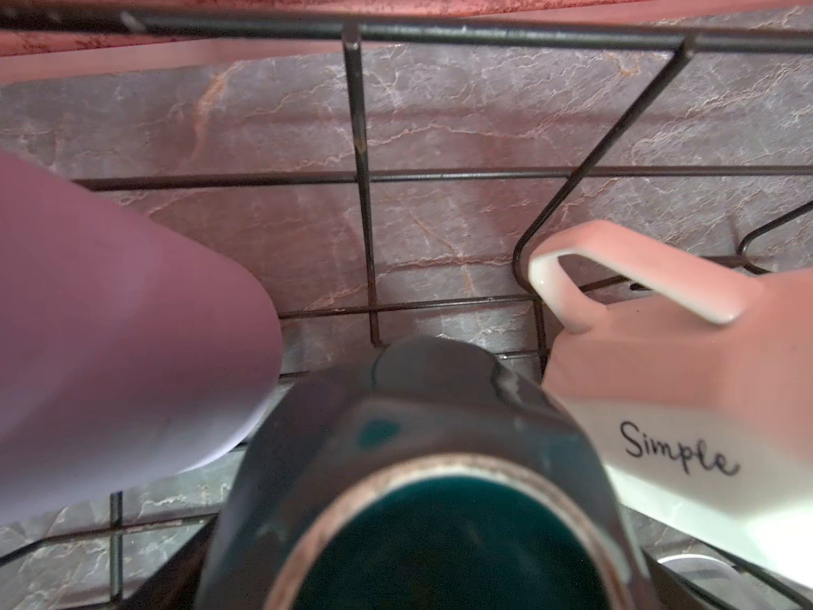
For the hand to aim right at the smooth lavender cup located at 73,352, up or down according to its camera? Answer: up
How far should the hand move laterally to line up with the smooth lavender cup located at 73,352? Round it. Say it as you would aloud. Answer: left: six centimetres
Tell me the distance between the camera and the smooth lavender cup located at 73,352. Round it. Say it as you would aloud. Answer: six centimetres
